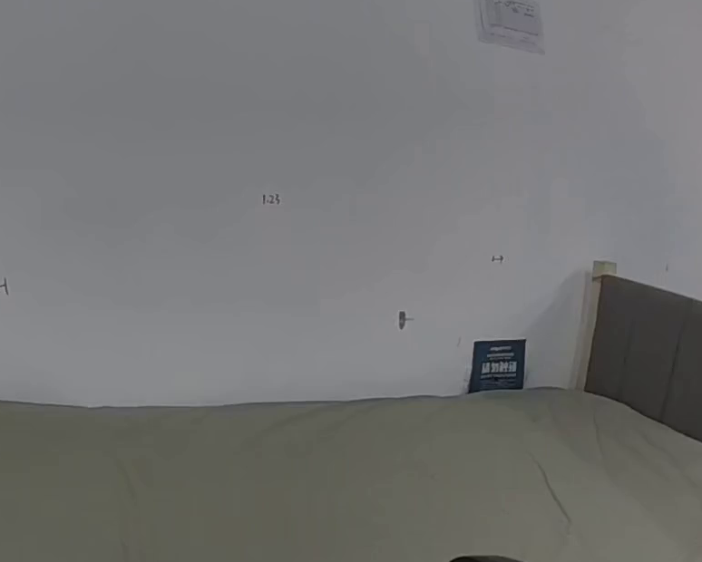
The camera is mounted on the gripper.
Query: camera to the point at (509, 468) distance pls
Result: roughly 92.1 centimeters
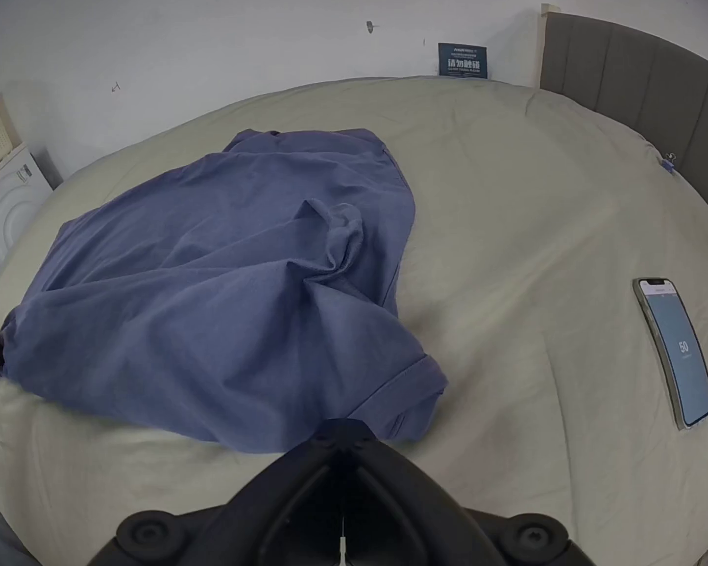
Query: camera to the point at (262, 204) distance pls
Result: roughly 25.8 centimeters
